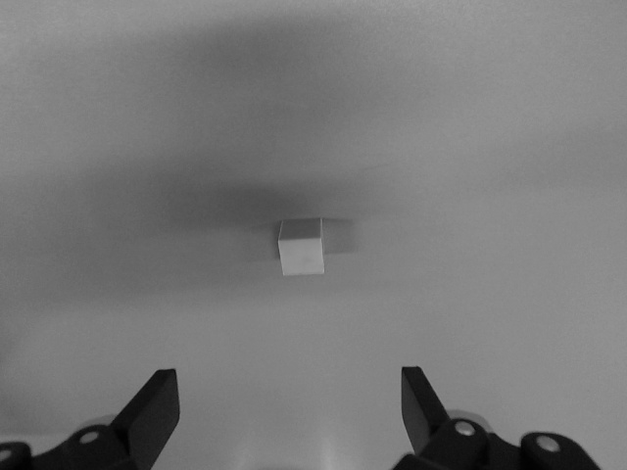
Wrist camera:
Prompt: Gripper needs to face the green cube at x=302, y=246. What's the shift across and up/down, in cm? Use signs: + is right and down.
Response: (0.1, -3.4)

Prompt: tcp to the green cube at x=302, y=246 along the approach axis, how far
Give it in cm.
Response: 15.2

